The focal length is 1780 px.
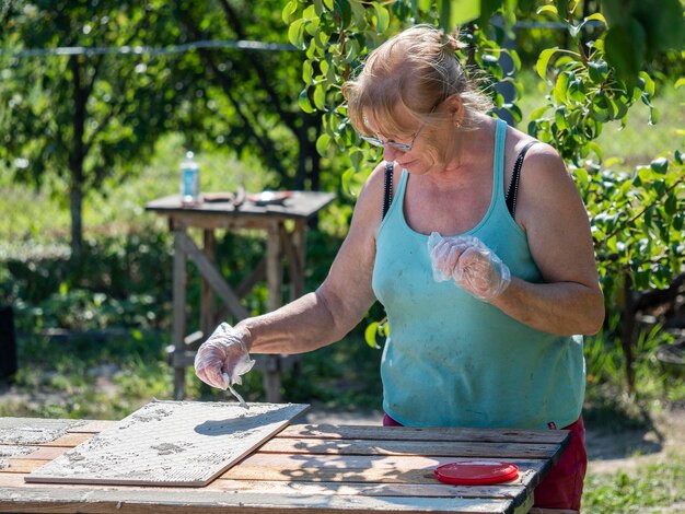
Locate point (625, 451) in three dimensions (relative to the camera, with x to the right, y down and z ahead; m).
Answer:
(1.20, 0.82, 7.53)

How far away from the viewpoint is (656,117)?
14.4 feet

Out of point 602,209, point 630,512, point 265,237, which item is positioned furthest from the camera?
point 265,237

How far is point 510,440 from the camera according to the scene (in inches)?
139

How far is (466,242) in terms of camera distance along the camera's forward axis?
350 cm

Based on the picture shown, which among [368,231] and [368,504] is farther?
[368,231]

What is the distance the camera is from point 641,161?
1566 cm

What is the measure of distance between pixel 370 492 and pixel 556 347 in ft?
3.04

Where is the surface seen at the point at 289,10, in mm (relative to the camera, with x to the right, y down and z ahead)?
(-131, -609, 4383)

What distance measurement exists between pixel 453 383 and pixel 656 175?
3.72 feet

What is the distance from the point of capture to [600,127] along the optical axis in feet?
14.8

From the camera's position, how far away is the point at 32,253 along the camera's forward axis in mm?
12263

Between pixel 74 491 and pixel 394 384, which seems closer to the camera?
pixel 74 491

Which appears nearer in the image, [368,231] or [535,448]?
[535,448]

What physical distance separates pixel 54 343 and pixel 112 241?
1936mm

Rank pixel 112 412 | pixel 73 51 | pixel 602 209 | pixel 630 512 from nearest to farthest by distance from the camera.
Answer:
1. pixel 602 209
2. pixel 630 512
3. pixel 112 412
4. pixel 73 51

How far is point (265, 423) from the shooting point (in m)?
3.79

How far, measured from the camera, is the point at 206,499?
3.02m

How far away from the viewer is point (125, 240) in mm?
12618

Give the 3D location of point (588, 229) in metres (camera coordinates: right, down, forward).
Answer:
(0.51, -0.06, 3.66)

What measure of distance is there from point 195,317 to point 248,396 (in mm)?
2090

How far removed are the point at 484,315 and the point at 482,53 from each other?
1203 mm

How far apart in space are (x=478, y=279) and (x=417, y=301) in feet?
1.13
